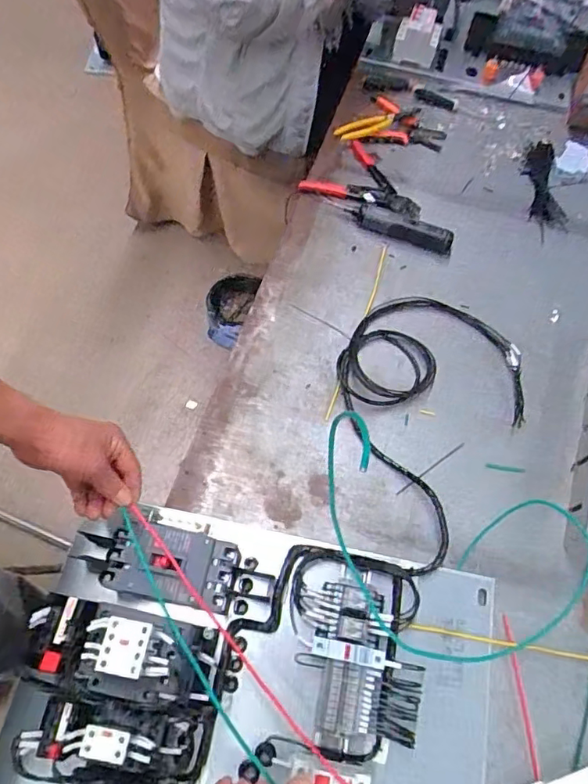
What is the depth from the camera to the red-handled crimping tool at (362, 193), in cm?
91.4
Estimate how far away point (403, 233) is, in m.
0.857
